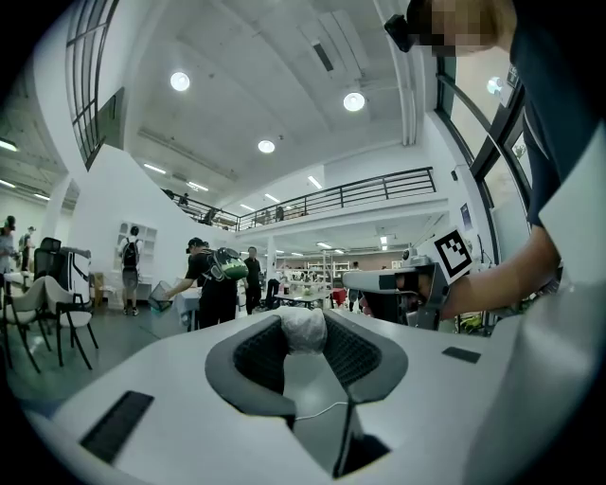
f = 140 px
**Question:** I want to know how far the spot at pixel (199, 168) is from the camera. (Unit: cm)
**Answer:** 656cm

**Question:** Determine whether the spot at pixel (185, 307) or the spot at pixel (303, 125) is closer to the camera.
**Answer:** the spot at pixel (185, 307)

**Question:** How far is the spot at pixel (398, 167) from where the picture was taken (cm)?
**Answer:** 441cm

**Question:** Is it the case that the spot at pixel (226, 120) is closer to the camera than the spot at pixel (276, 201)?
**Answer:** yes

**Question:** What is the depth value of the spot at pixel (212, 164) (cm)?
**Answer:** 672cm

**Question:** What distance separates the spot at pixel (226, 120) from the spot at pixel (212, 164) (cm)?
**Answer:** 310cm

